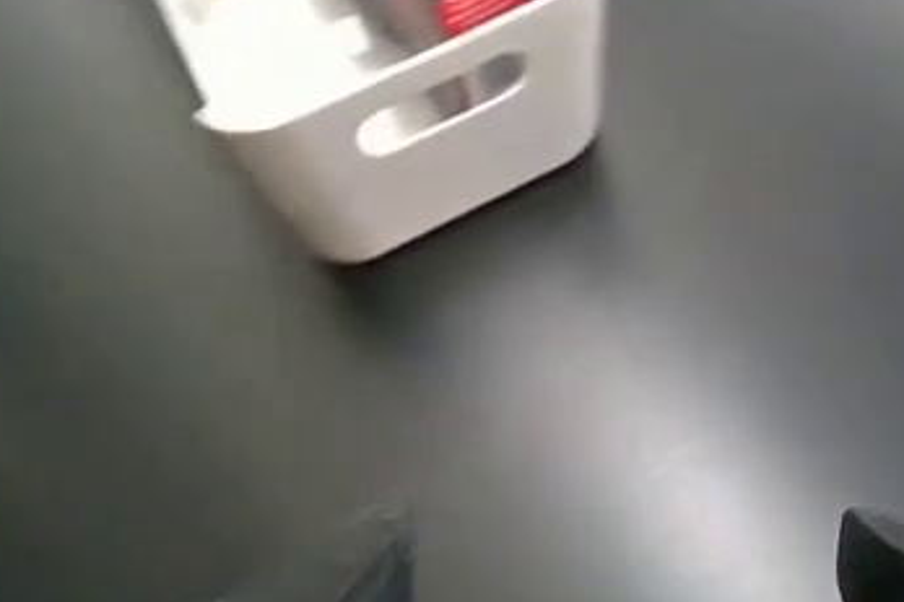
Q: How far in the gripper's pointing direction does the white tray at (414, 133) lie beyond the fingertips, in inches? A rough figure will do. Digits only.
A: 7
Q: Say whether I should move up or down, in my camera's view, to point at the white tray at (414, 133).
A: up
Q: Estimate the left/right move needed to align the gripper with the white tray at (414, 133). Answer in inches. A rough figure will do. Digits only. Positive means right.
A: -2
